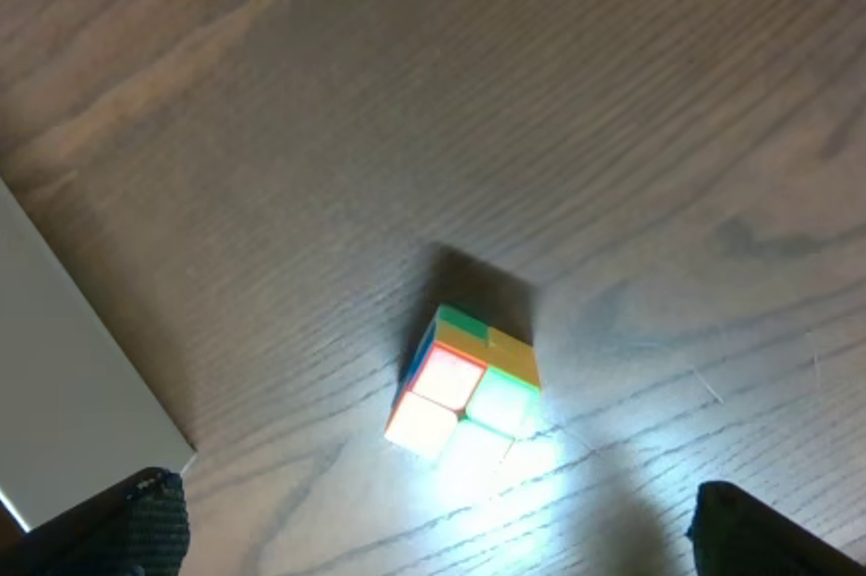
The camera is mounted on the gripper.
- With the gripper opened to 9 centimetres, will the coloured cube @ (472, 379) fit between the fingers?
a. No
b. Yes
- b. Yes
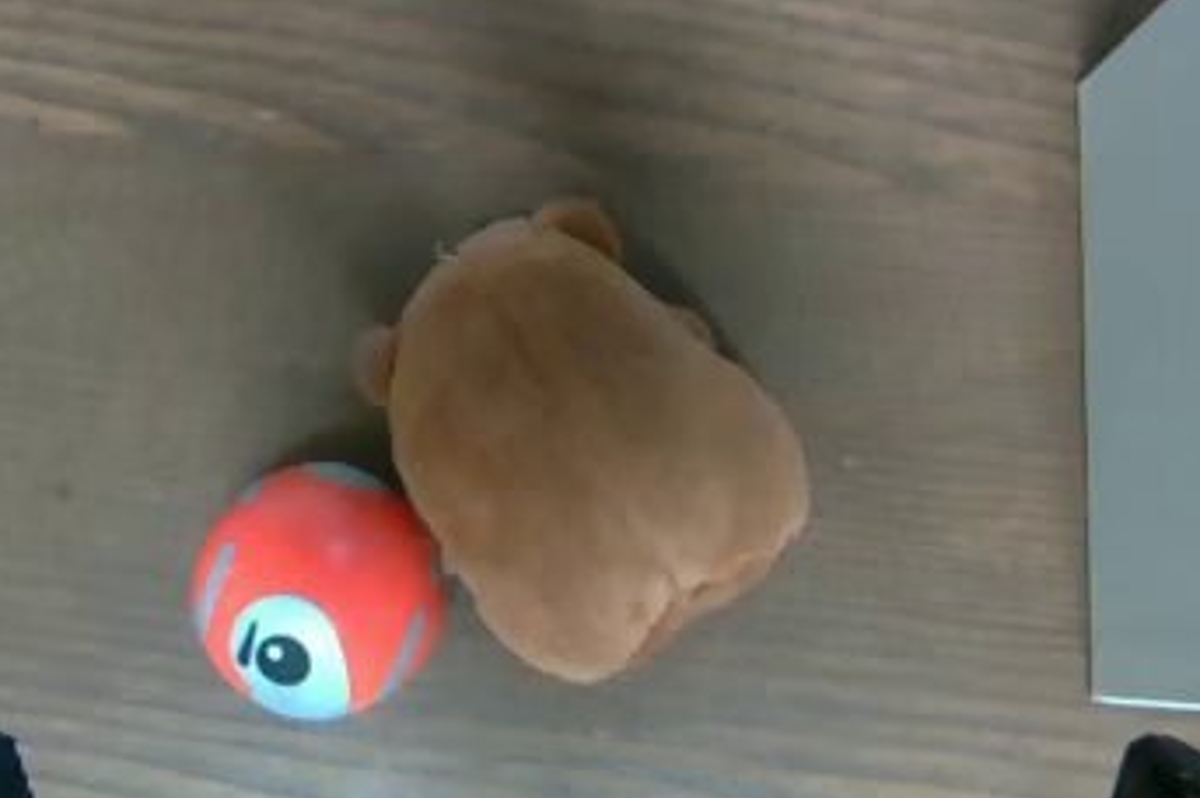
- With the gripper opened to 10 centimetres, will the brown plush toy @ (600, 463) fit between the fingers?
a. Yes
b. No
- a. Yes
